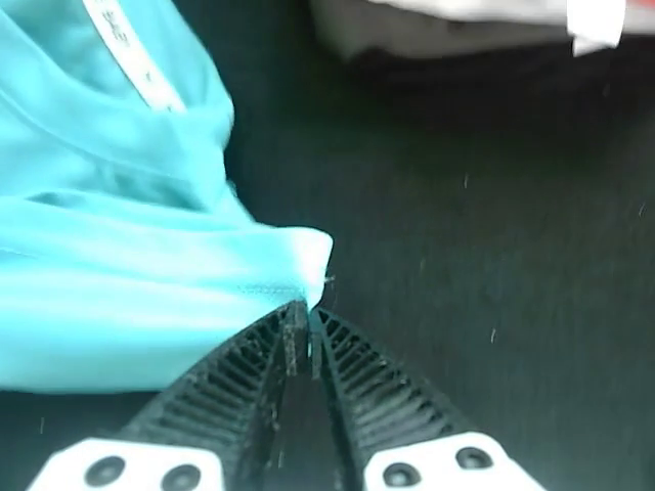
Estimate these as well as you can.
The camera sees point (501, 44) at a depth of 167 millimetres.
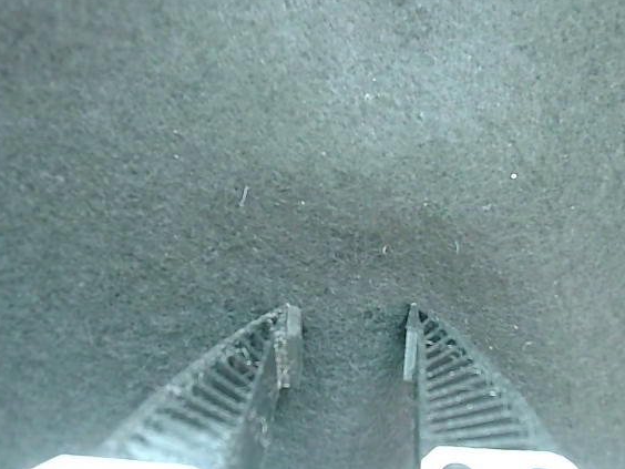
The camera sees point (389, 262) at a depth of 135 millimetres.
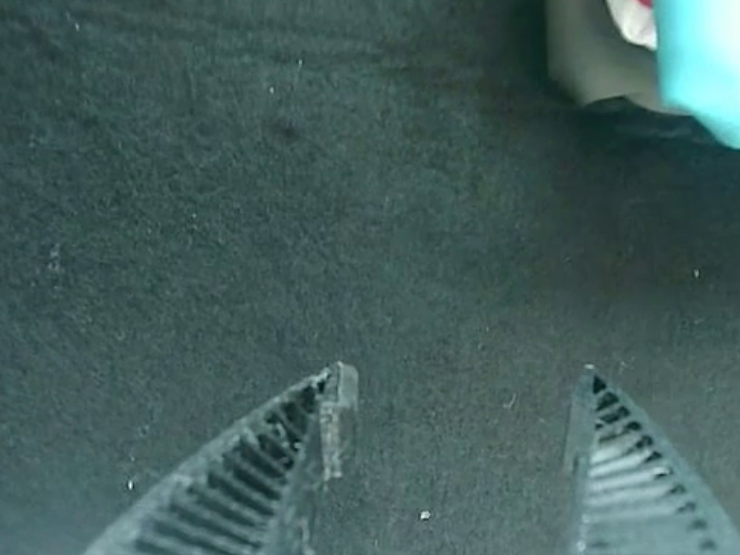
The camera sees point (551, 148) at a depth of 216 millimetres.
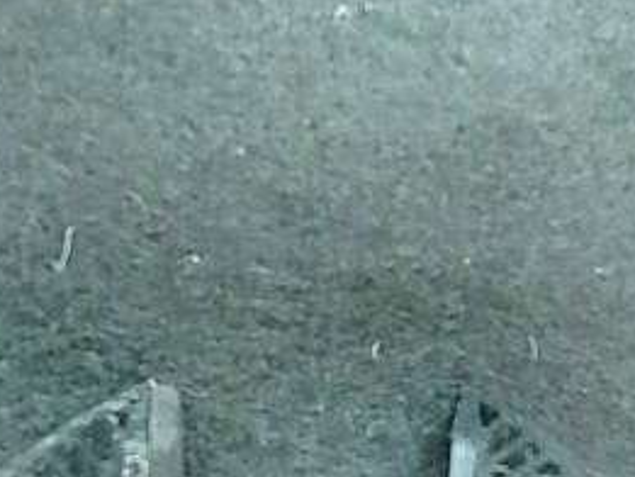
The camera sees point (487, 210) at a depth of 151 millimetres.
